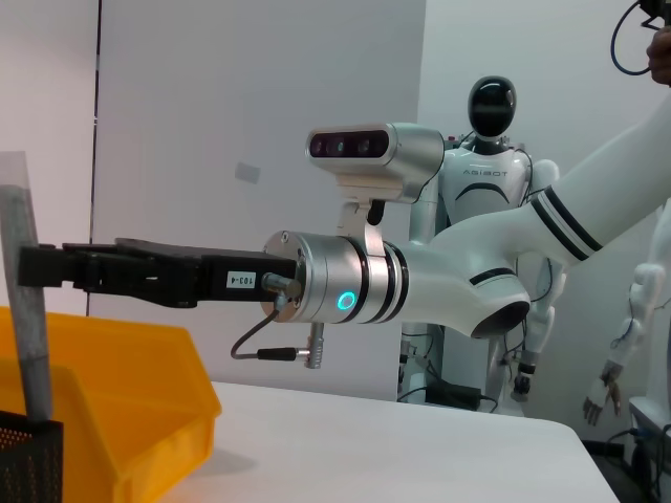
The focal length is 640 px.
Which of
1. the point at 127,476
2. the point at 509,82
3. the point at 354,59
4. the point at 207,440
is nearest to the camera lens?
the point at 127,476

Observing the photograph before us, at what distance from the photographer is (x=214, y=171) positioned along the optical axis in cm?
78.8

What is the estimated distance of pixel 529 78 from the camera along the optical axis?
2473 millimetres

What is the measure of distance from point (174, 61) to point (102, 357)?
1.397 ft

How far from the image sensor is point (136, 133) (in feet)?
2.627

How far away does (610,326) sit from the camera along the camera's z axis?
8.395 feet

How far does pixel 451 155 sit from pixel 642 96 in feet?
2.648

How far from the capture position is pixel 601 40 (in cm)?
242.0

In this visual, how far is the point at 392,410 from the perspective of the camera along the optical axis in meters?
0.723

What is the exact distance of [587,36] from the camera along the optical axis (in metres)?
2.424

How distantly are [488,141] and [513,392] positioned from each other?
0.892 m

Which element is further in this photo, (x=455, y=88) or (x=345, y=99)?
(x=455, y=88)

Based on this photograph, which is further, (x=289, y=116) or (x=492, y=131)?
(x=492, y=131)

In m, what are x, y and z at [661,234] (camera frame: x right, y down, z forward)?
(1.120, -0.068, 2.173)

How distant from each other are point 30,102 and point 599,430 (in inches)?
99.40

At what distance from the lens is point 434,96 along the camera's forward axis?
2542 millimetres

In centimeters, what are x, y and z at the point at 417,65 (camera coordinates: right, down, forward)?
(10.4, -22.1, 74.8)

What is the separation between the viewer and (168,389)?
497 millimetres

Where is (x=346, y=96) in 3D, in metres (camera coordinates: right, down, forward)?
(0.021, -0.188, 0.762)

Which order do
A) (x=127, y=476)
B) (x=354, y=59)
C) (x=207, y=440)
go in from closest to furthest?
(x=127, y=476) → (x=207, y=440) → (x=354, y=59)

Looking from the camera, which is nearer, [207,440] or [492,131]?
[207,440]

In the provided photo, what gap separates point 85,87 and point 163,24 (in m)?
0.122

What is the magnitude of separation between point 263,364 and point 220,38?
1.320ft
